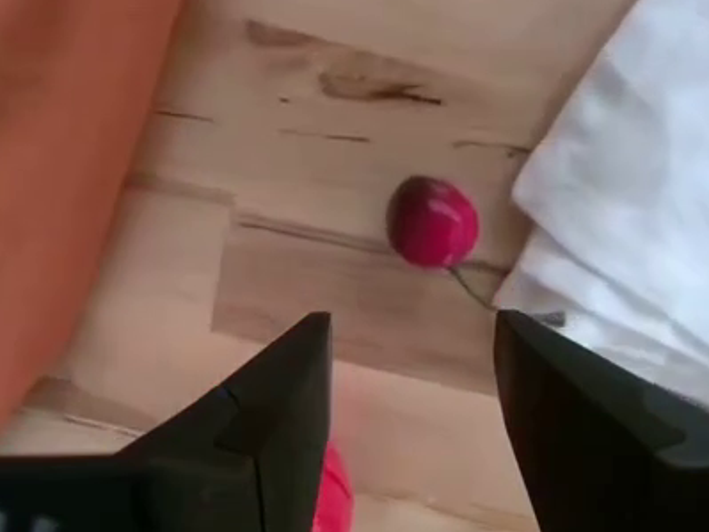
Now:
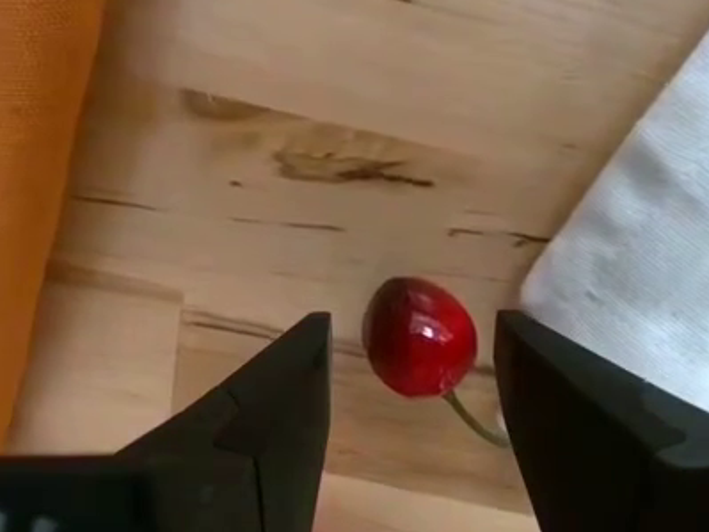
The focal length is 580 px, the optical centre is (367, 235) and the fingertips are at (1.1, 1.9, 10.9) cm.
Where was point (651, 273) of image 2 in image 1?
[613, 167]
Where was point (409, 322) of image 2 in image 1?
[424, 211]
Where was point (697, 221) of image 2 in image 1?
[647, 122]
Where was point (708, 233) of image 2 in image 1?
[656, 133]
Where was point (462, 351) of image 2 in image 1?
[467, 236]
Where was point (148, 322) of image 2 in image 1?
[202, 224]
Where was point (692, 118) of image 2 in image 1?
[642, 43]
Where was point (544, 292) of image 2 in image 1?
[530, 191]
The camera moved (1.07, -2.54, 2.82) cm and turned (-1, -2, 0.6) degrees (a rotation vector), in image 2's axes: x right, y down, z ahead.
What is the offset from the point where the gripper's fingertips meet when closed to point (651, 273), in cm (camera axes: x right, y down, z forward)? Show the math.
Match in image 1: (613, 167)
Lens distortion: small
Corrected for the turn = (613, 167) rotated by (1, 2, -0.6) degrees = (637, 153)
Parallax in y = 153 - 273 = -120 px
Pixels from centre = 153 - 235 = -82 px
Depth = (focal length · move down - pixels from centre · move ahead) / parallax = (580 · (-2.54) - (-82) · 2.82) / (-120) = (-1473.2 - (-231.24)) / (-120) = -1241.96 / (-120) = 10.3 cm
Right of the camera = (x - centre x) · depth / focal length = (651 - 367) · 10.3 / 580 = 5.0 cm
Down from the camera = (y - centre y) · depth / focal length = (273 - 235) · 10.3 / 580 = 0.7 cm
From the fingertips = (right, down, depth) - fingertips = (5.0, 0.7, 10.3) - (1.1, 1.9, 10.9) = (3.9, -1.2, -0.6) cm
Between the fingers? maybe
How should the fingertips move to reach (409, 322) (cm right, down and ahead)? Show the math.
Match in image 1: (424, 211)
Lens distortion: small
Corrected for the turn = (424, 211) rotated by (1, 2, -0.6) degrees = (444, 200)
Parallax in y = 200 - 322 = -122 px
Pixels from centre = 200 - 235 = -35 px
Depth = (focal length · move down - pixels from centre · move ahead) / parallax = (580 · (-2.54) - (-35) · 2.82) / (-122) = (-1473.2 - (-98.7)) / (-122) = -1374.5 / (-122) = 11.3 cm
Right of the camera = (x - centre x) · depth / focal length = (409 - 367) · 11.3 / 580 = 0.8 cm
Down from the camera = (y - centre y) · depth / focal length = (322 - 235) · 11.3 / 580 = 1.7 cm
From the fingertips = (right, down, depth) - fingertips = (0.8, 1.7, 11.3) - (1.1, 1.9, 10.9) = (-0.3, -0.2, 0.4) cm
Between the fingers? yes
